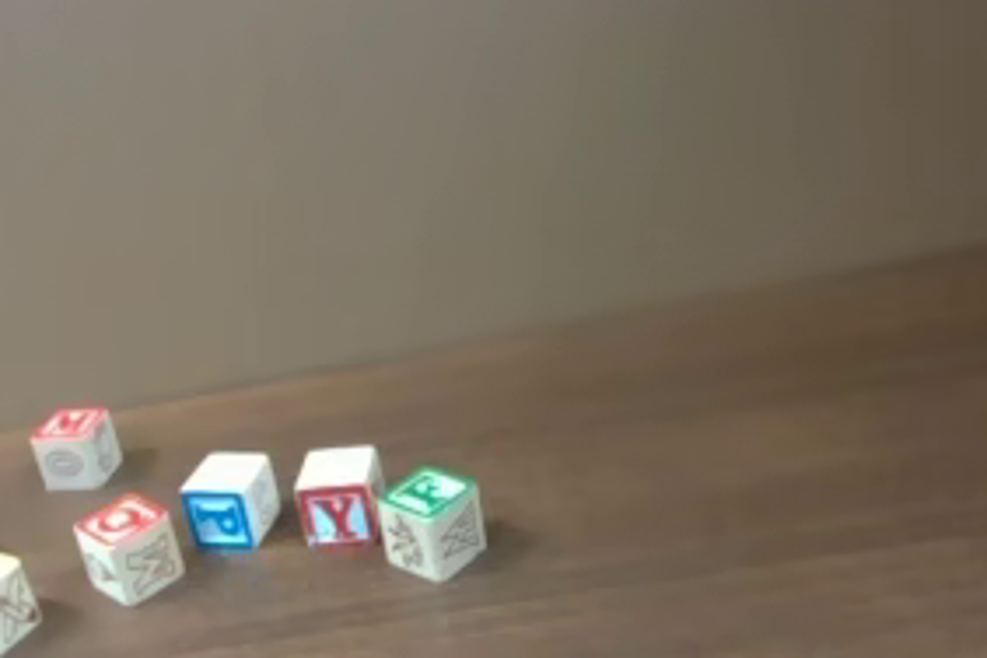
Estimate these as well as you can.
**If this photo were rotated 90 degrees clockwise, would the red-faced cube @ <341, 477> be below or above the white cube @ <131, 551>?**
Below.

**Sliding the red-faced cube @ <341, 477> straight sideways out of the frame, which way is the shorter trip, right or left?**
Left.

